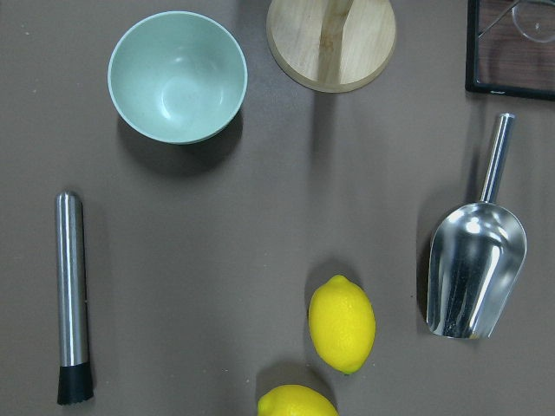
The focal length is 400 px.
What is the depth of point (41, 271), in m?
0.415
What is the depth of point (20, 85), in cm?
43.6
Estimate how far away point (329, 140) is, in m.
0.451
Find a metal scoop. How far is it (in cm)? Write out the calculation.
Pixel: (479, 243)
Edge pixels: (450, 214), (526, 246)
Size in the image = sqrt((526 - 450)^2 + (246 - 214)^2) = 82 px
Physical size ≈ 8.4 cm
Distance = focal length * physical size / size in the image = 400 * 8.4 / 82 = 41.0 cm
